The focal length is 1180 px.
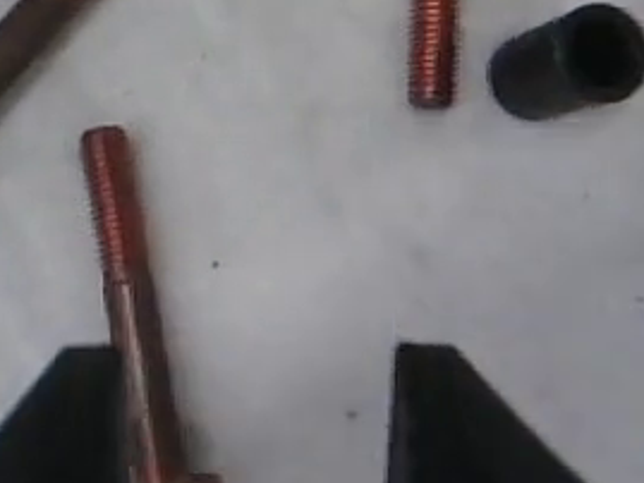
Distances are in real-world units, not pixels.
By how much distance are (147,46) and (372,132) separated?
0.047 metres

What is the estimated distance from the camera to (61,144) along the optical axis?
22.0 centimetres

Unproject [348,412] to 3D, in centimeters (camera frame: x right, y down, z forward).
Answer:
(0.5, 3.2, 23.0)

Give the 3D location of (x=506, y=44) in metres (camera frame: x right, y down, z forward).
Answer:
(0.036, -0.039, 0.231)

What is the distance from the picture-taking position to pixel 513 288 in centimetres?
23.5

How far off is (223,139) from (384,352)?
0.167 feet

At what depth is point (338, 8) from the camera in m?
0.230

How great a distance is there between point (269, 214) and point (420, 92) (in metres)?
0.037

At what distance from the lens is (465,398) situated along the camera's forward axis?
0.105 metres

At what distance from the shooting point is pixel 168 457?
0.215m

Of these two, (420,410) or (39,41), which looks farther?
(39,41)

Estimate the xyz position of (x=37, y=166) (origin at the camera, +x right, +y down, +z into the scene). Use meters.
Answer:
(-0.054, -0.014, 0.219)

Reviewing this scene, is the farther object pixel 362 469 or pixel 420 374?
pixel 362 469

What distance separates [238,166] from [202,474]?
2.26 inches

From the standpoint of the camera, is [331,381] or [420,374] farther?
[331,381]

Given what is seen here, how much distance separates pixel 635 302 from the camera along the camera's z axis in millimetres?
240

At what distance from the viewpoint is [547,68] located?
210mm

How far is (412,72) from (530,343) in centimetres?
5.7

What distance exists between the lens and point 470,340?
9.21 inches

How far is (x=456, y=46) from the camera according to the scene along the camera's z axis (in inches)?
8.96
